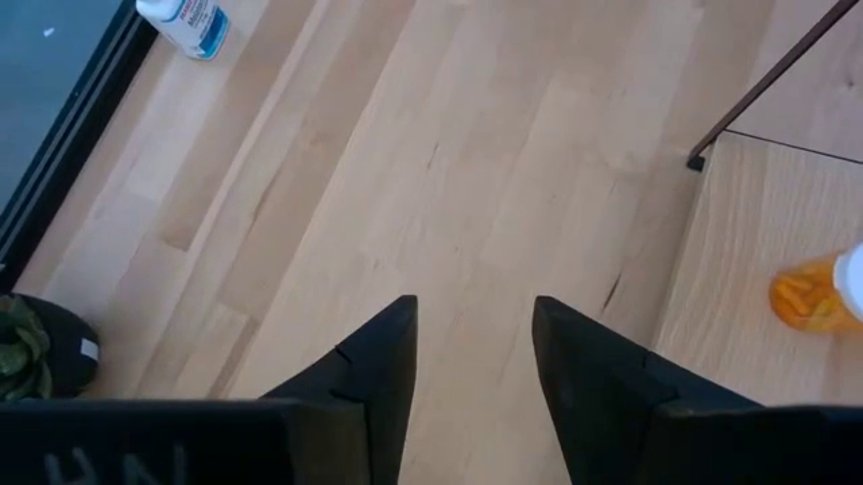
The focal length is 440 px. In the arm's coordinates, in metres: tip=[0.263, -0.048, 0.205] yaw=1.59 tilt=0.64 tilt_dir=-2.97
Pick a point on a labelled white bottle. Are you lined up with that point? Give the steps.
Labelled white bottle: pixel (190, 20)
Going straight down, the gripper lands at: (485, 357)
Gap right in the picture ≈ -0.248 m
Gap up in the picture ≈ 0.287 m
Picture right, in the arm's axes = (cos(yaw), sin(yaw)) = (cos(1.59), sin(1.59)) = (-0.019, 1.000)
Picture up, in the arm's axes = (-sin(yaw), cos(yaw)) = (-1.000, -0.019)
Move = gap right × picture right + gap up × picture up = -0.248 × (-0.019, 1.000) + 0.287 × (-1.000, -0.019) = (-0.282, -0.253) m
Goal = tip + move = (0.263, -0.048) + (-0.282, -0.253) = (-0.019, -0.301) m
Distance to move = √((-0.282)² + (-0.253)²) = 0.379 m
Lined up (within 0.02 m)? 0.379 ≥ 0.02, so no
